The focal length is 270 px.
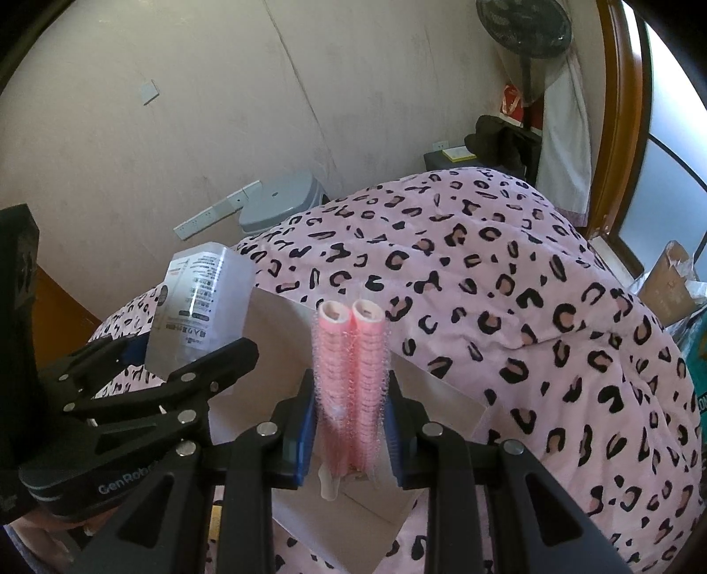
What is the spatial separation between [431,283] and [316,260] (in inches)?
7.78

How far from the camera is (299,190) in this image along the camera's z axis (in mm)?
830

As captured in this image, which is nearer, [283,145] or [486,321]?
[486,321]

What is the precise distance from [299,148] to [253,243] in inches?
25.80

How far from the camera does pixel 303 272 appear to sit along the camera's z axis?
0.452 metres

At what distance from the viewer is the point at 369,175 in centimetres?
111.8

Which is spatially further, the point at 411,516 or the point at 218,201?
the point at 218,201

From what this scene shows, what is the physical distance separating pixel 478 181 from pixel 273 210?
23.61 inches

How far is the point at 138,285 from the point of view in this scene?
129.2 cm

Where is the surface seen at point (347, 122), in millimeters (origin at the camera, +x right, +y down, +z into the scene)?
(-4, -730, 906)

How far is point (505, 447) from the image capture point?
6.3 cm

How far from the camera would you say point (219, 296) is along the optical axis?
0.128m

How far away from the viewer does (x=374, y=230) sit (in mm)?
455

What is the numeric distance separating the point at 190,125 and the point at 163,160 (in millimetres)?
204

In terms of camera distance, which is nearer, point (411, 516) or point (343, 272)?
point (411, 516)

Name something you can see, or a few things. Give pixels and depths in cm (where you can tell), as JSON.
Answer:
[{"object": "swab box", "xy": [199, 304], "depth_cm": 12.1}, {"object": "white box", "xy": [442, 397]}]

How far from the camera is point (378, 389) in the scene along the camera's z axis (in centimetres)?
9.2

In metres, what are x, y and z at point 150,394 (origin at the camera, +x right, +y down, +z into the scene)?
(-0.077, 0.035, 0.082)
